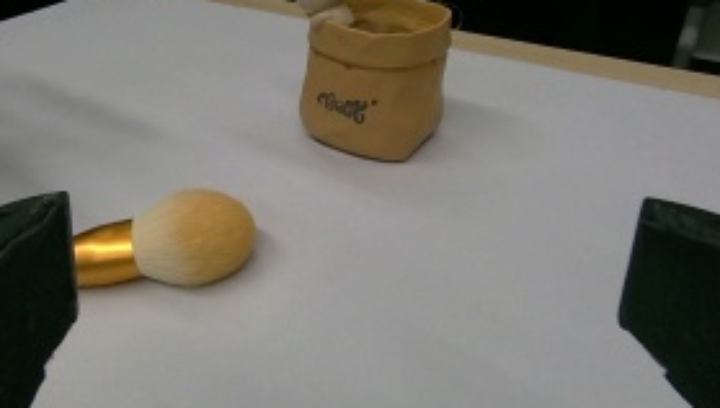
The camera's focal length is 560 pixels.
lens-to-surface at (130,76) distance ... 430 mm
distance camera to the surface at (468,339) ... 224 mm
point-to-point distance the surface at (58,89)–the surface at (130,76) ... 56 mm
the surface at (194,326) depth ... 226 mm
camera depth of the surface at (58,89) ... 411 mm
distance from the surface at (112,89) to the surface at (194,326) ... 262 mm
which nearer the surface at (388,388) vs the surface at (228,269) ... the surface at (388,388)
estimated 3D distance, the surface at (388,388) to the surface at (228,269) ... 84 mm
